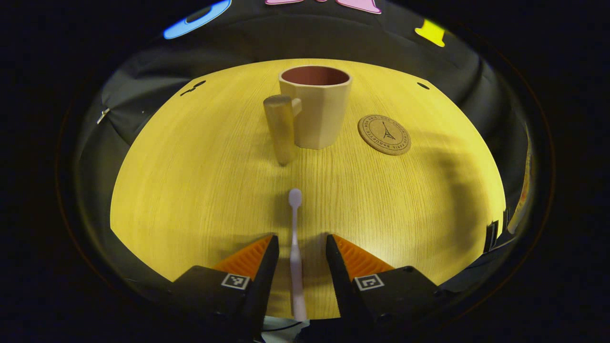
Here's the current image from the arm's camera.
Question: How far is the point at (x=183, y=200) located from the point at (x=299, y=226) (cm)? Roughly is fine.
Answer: 16 centimeters

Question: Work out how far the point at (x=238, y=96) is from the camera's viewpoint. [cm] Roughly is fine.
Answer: 26 centimeters

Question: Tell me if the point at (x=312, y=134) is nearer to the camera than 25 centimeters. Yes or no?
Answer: yes

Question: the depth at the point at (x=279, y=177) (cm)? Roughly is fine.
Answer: 17 centimeters

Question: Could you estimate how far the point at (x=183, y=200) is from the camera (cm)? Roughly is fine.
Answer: 16 centimeters

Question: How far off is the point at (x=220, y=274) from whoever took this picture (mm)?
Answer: 63 millimeters

